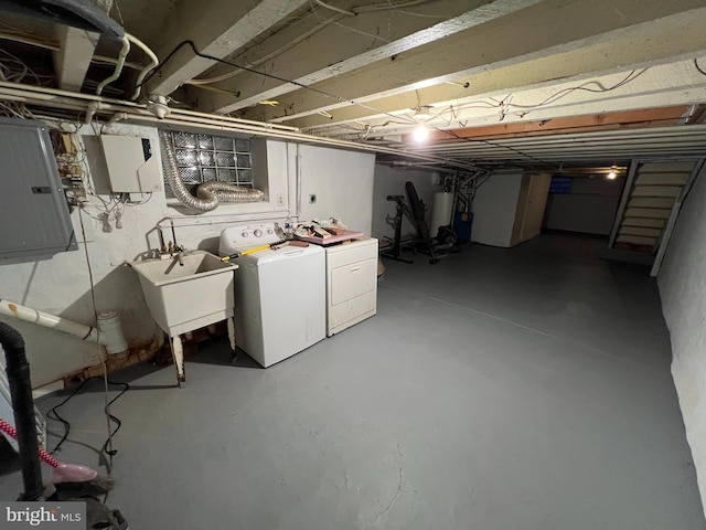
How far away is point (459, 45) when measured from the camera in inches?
45.0

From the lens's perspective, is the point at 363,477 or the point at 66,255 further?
the point at 66,255

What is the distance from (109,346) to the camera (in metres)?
2.12

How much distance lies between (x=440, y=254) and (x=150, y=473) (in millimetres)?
5463

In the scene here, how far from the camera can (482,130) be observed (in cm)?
269

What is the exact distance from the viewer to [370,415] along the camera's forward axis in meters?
1.84

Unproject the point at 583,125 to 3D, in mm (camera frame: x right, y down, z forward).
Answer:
(1883, -1142, 2232)

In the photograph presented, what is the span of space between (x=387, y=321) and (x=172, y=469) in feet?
7.13

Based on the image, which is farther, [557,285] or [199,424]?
[557,285]

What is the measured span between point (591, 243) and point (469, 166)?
4876 mm

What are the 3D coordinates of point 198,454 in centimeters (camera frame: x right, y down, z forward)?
(-89, 108, 156)

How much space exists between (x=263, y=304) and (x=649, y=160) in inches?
273

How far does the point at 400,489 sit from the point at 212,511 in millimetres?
916

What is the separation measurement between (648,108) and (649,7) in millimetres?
1547

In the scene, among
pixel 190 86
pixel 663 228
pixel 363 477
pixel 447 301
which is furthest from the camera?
pixel 663 228

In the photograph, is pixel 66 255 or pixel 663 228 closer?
pixel 66 255

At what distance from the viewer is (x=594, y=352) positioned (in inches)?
100

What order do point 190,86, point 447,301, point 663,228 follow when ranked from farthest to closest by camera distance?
1. point 663,228
2. point 447,301
3. point 190,86

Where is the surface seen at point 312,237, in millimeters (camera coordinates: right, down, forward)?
(-392, -263, 2652)

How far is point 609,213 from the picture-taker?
832 centimetres

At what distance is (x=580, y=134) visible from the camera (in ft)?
8.20

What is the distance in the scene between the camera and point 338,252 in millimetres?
2604

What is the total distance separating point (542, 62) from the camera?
1.29 metres
